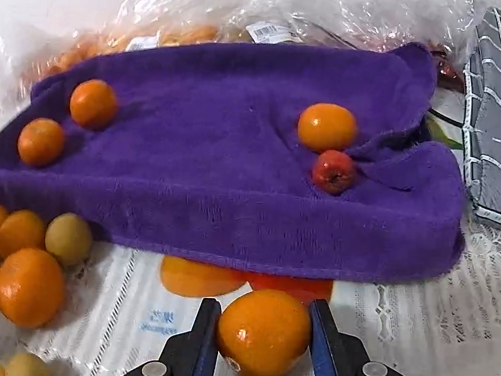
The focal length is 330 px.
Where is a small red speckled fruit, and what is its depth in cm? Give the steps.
Pixel: (332, 174)
Edges: (325, 191), (344, 152)
Span in the image = sqrt((344 - 325)**2 + (191 - 152)**2) = 43 px
True span ~ 2.3 cm
Distance from the camera = focal length * true span / span in the image = 330 * 2.3 / 43 = 17.7 cm
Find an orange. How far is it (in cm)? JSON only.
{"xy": [29, 279], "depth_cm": 11.9}
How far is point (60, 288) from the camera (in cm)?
13.3
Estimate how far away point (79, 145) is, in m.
0.228
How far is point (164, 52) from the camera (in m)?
0.285
